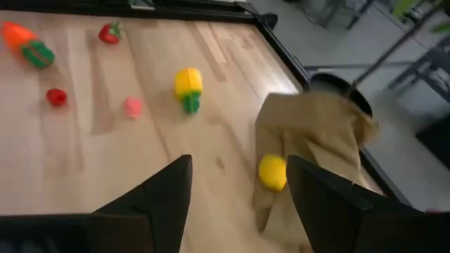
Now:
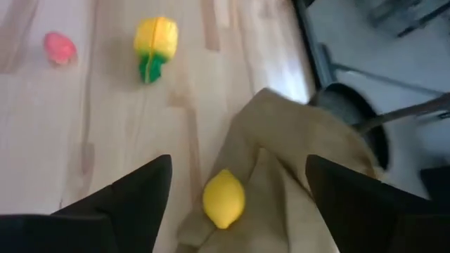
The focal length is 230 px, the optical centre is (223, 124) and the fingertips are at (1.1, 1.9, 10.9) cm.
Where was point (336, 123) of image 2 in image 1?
[326, 96]
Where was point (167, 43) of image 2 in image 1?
[198, 83]
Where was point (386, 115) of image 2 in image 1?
[356, 81]
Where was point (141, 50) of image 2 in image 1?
[182, 92]
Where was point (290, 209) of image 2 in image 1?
[320, 162]
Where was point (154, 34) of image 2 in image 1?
[189, 80]
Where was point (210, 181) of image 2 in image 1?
[260, 163]
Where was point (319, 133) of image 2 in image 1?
[319, 106]
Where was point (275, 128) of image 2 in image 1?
[289, 114]
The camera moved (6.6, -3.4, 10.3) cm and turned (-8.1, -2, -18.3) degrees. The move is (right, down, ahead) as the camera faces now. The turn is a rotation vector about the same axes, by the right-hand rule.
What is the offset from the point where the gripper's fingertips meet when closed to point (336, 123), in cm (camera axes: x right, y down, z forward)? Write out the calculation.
Match in image 1: (326, 96)
Lens distortion: small
Without the rotation = (326, 96) rotated by (8.1, 2, 18.3) degrees = (347, 99)
Parallax in y = 99 - 123 = -24 px
Pixels from centre = 99 - 124 = -25 px
Depth = (focal length × move down - pixels from centre × move ahead) / parallax = (230 × (-3.4) - (-25) × 10.3) / (-24) = (-782 - (-257.5)) / (-24) = -524.5 / (-24) = 21.9 cm
Right of the camera = (x - centre x) × depth / focal length = (336 - 223) × 21.9 / 230 = 10.8 cm
Down from the camera = (y - centre y) × depth / focal length = (123 - 124) × 21.9 / 230 = -0.1 cm
Offset = (right, down, depth) - fingertips = (10.8, -0.1, 21.9) - (1.1, 1.9, 10.9) = (9.7, -2.0, 11.0) cm
Between the fingers? no
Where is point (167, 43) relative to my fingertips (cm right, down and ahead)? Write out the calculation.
Match in image 1: (198, 83)
Lens distortion: small
Without the rotation = (198, 83) rotated by (8.1, 2, 18.3) degrees = (225, 44)
Parallax in x = 225 - 167 = 58 px
Pixels from centre = 225 - 223 = 2 px
Depth = (focal length × move right - pixels from centre × move ahead) / parallax = (230 × 6.6 - 2 × 10.3) / 58 = (1518 - 20.6) / 58 = 1497.4 / 58 = 25.8 cm
Right of the camera = (x - centre x) × depth / focal length = (167 - 223) × 25.8 / 230 = -6.3 cm
Down from the camera = (y - centre y) × depth / focal length = (43 - 124) × 25.8 / 230 = -9.1 cm
Offset = (right, down, depth) - fingertips = (-6.3, -9.1, 25.8) - (1.1, 1.9, 10.9) = (-7.4, -11.0, 14.9) cm
Between the fingers? no
